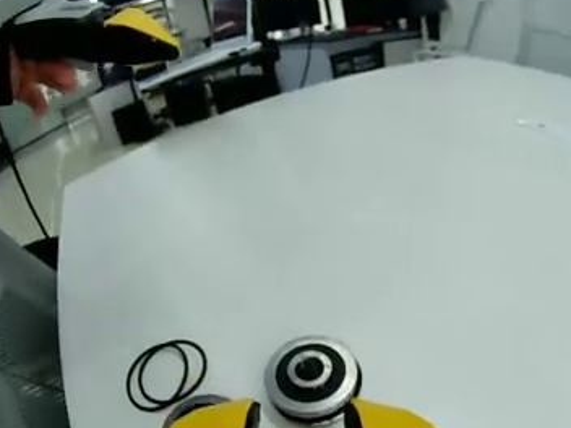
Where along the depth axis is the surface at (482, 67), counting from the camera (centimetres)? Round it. 77 centimetres
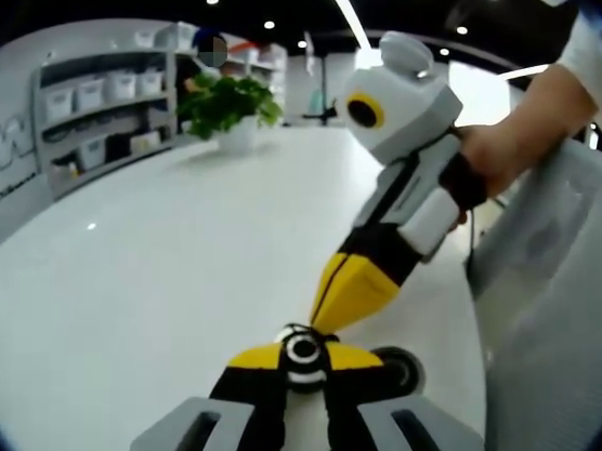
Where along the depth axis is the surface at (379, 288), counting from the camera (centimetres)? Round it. 11 centimetres
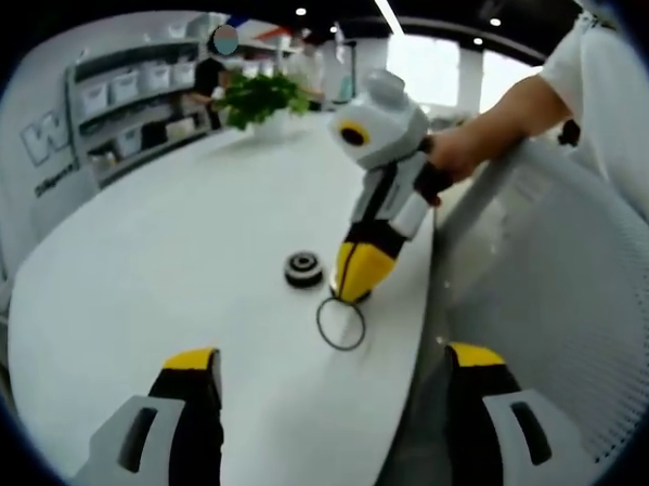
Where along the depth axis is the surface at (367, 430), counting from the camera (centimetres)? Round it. 13 centimetres
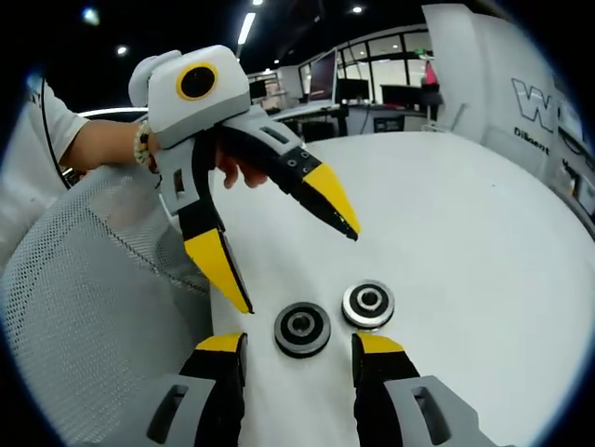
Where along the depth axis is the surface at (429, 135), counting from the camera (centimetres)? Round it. 64 centimetres
